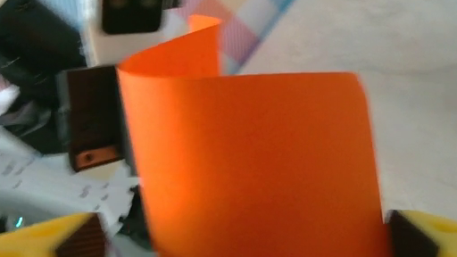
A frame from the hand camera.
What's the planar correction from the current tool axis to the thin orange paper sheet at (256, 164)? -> 0 cm right / 3 cm up
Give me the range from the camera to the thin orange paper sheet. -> about 7 cm
